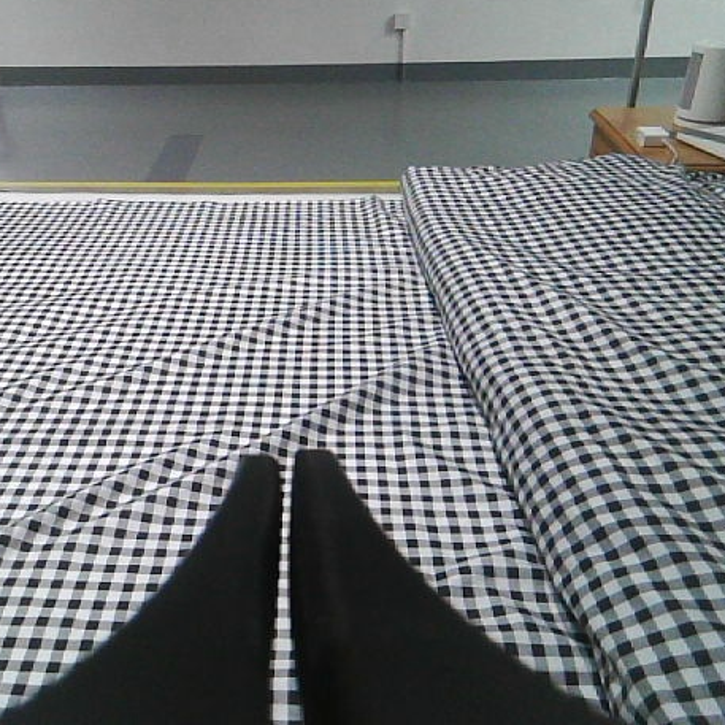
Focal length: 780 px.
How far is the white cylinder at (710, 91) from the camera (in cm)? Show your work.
True size: about 17.6 cm
Opposite edges: (704, 120), (720, 43)
Apparent size = sqrt((720 - 704)^2 + (120 - 43)^2) = 79 px
Distance from the camera = focal length * true size / apparent size = 780 * 17.6 / 79 = 173.8 cm
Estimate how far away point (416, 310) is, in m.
1.108
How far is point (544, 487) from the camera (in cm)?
69.8
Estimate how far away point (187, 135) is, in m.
3.876
